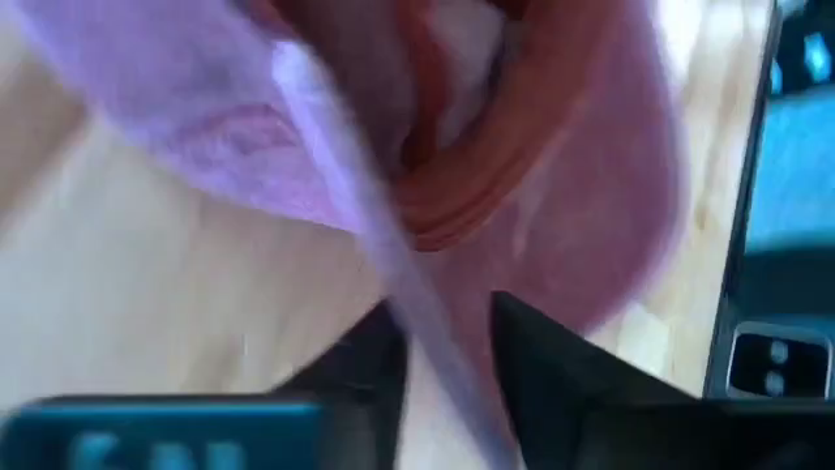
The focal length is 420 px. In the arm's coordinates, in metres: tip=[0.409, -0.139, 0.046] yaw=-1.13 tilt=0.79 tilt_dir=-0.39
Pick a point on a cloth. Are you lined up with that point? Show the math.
Cloth: at (445, 125)
Where the gripper would land, going straight down: (388, 311)
Offset right in the picture ≈ 0.017 m
Offset up in the picture ≈ 0.064 m
Picture right, in the arm's axes = (cos(yaw), sin(yaw)) = (cos(-1.13), sin(-1.13)) = (0.427, -0.904)
Picture up, in the arm's axes = (-sin(yaw), cos(yaw)) = (0.904, 0.427)
Move = offset right × picture right + offset up × picture up = 0.017 × (0.427, -0.904) + 0.064 × (0.904, 0.427) = (0.065, 0.012) m
Target = tip + move = (0.409, -0.139) + (0.065, 0.012) = (0.474, -0.127) m
Distance to move = √(0.065² + 0.012²) = 0.066 m
Lined up (within 0.02 m)? 0.066 ≥ 0.02, so no
